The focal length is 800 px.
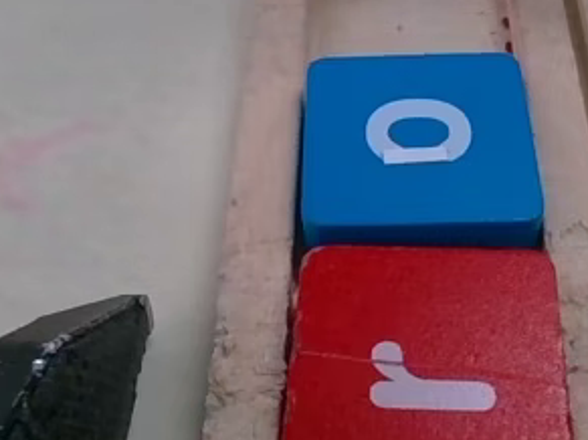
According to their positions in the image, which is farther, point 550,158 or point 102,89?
point 102,89

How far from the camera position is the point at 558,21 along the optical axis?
12.9 centimetres

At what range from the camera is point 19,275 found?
0.11 m

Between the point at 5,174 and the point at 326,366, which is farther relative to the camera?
the point at 5,174

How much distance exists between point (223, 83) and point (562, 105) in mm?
54

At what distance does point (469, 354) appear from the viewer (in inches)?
3.57

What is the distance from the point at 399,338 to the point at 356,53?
55 millimetres

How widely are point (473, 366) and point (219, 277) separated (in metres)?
0.04

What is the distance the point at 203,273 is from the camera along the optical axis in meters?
0.11

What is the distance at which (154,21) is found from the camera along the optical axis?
142 millimetres

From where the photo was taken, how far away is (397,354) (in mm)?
91

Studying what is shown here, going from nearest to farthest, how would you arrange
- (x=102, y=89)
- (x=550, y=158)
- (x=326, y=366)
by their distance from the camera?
(x=326, y=366) → (x=550, y=158) → (x=102, y=89)

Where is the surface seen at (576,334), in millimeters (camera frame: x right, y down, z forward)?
(35, 14, 96)

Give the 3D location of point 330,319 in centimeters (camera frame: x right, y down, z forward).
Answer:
(0.4, 1.2, 9.4)

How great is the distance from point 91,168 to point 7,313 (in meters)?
0.03

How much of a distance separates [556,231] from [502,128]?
0.054 feet

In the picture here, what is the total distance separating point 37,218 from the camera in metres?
0.12

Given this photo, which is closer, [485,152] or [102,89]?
[485,152]

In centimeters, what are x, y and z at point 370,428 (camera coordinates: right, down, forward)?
(0.8, 2.3, 8.6)

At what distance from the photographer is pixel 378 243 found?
0.10m

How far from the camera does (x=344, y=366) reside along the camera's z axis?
0.09 metres

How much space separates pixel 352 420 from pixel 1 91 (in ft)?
0.28

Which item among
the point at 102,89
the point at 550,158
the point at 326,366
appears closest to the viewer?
the point at 326,366
